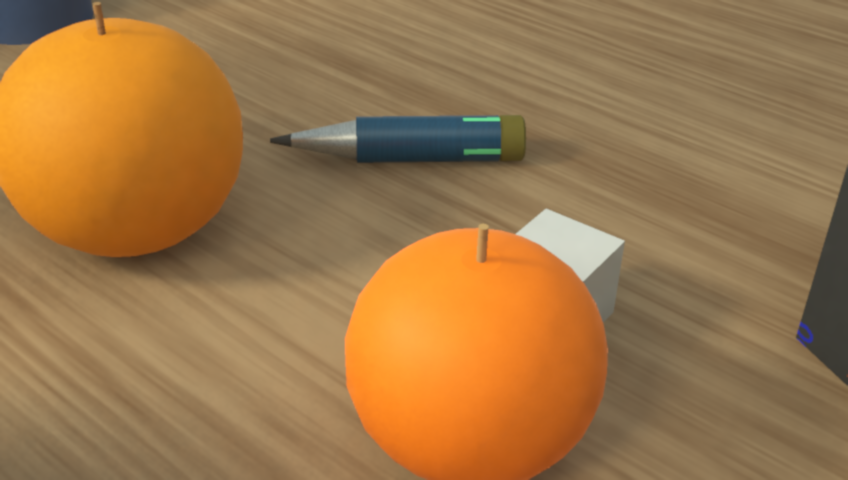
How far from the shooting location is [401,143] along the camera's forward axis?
40.9 centimetres

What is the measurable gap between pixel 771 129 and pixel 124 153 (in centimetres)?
27.2

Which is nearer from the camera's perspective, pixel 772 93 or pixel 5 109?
pixel 5 109

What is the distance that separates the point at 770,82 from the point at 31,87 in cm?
32.4

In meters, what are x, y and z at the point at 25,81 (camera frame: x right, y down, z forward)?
(-0.123, -0.049, 0.325)

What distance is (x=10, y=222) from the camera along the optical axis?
0.38 metres

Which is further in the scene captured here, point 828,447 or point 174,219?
point 174,219

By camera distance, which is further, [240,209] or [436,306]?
[240,209]

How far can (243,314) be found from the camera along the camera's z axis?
343mm

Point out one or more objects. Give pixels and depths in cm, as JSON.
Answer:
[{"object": "marker", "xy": [417, 139], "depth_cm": 40.9}]

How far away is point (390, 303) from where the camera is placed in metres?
0.26

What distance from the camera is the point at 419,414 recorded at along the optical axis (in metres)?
0.25

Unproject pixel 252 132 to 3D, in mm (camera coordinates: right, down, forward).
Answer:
(-71, -45, 438)

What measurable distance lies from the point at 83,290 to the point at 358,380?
0.13 m

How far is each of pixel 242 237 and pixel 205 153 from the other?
5.0cm

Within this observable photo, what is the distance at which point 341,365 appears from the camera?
0.32 meters

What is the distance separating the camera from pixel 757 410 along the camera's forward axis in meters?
0.31

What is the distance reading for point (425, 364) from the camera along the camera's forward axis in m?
0.25
